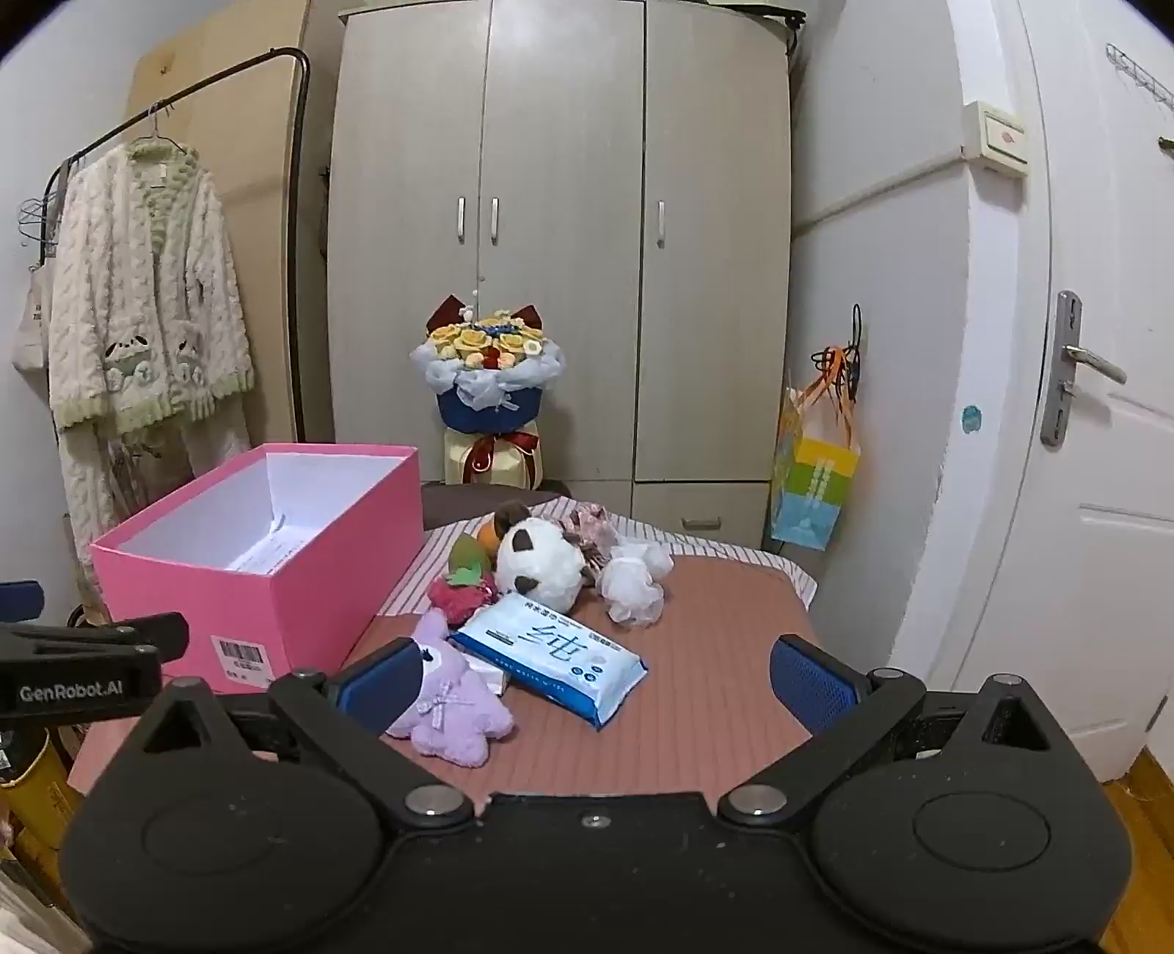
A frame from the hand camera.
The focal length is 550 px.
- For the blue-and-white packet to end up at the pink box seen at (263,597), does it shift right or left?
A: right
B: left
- B
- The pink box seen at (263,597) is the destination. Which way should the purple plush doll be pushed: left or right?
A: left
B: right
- A
